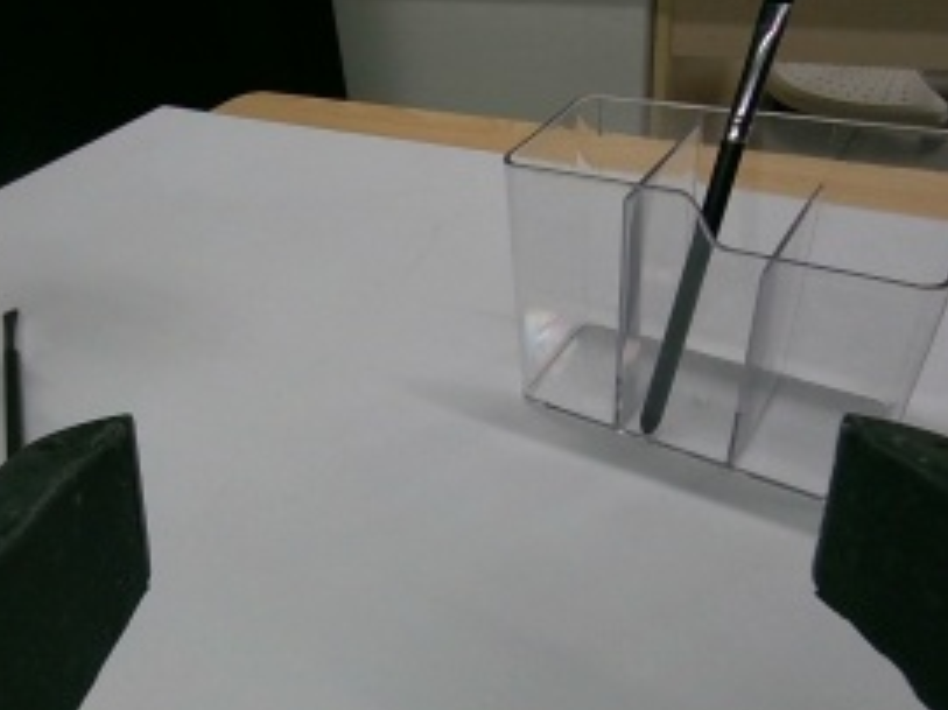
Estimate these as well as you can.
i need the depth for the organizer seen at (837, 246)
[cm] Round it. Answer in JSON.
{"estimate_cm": 25}
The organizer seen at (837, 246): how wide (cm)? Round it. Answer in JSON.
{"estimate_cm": 12}
